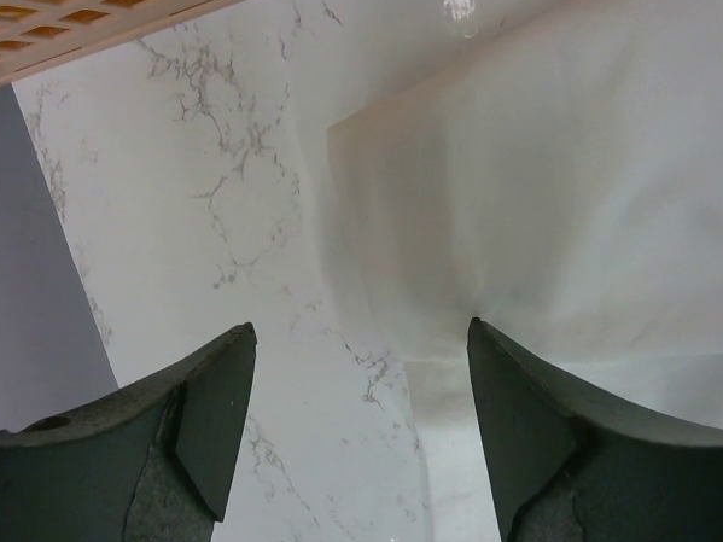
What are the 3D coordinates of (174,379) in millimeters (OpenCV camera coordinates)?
(-39, 22, 97)

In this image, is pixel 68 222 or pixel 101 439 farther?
pixel 68 222

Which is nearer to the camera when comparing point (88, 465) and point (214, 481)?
point (88, 465)

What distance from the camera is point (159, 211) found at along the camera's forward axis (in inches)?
8.34

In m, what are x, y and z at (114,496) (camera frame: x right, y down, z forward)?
(-0.035, 0.032, 0.066)

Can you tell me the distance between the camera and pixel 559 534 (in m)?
0.080

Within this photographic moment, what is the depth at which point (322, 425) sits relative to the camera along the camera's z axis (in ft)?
0.721

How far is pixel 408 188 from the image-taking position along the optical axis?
0.152 metres

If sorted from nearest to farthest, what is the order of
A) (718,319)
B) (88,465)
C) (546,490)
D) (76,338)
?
(88,465) < (546,490) < (718,319) < (76,338)

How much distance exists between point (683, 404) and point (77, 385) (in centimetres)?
31.4

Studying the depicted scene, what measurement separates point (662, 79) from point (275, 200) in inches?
5.17

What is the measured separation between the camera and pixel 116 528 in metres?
0.068

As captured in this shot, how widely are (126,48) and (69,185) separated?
0.256 feet

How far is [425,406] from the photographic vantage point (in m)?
0.194

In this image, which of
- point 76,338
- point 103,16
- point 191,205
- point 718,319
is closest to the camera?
point 718,319

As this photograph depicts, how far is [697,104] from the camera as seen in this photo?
119 mm

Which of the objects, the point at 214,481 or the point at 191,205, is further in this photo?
the point at 191,205

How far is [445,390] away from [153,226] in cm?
14.8

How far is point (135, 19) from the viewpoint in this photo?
16.7cm

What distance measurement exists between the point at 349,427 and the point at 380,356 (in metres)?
0.044

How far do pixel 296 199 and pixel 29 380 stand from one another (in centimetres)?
21.6

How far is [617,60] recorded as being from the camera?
119 mm

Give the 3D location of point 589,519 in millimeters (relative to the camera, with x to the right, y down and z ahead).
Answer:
(34, 37, 69)
